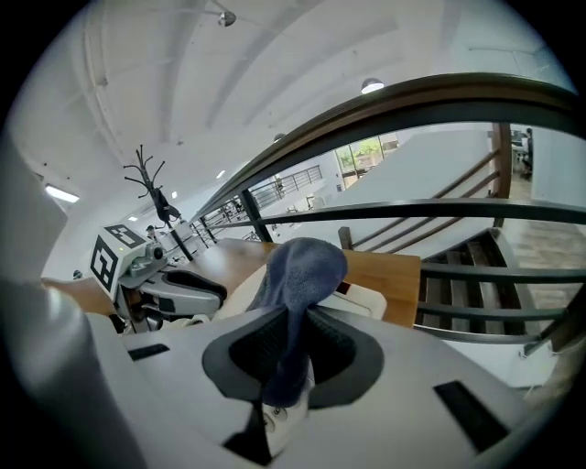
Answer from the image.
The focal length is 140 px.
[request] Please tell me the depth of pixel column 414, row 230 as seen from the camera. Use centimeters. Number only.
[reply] 151.6
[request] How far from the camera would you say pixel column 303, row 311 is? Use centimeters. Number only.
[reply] 9.7
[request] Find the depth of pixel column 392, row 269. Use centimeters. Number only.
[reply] 20.6
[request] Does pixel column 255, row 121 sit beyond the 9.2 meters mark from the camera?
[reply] nope
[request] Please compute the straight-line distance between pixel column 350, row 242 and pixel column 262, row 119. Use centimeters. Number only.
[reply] 542.7
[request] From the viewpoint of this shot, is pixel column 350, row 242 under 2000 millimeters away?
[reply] nope
